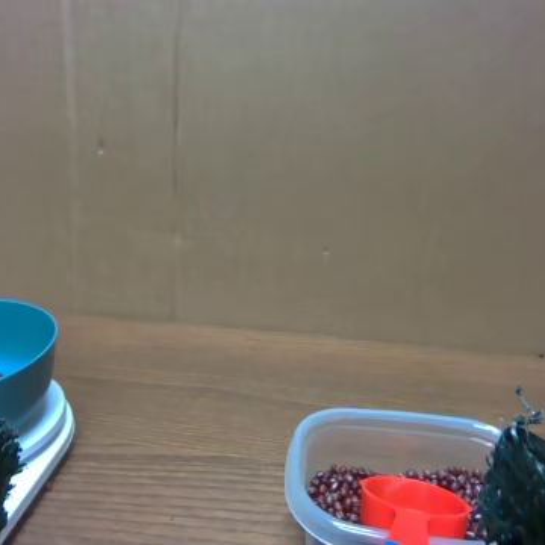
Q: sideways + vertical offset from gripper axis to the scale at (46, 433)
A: 16.2 centimetres left / 19.7 centimetres down
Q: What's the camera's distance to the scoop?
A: 27.1 centimetres
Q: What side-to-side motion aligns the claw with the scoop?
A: 8.2 centimetres right
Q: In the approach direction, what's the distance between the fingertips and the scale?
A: 21.5 centimetres
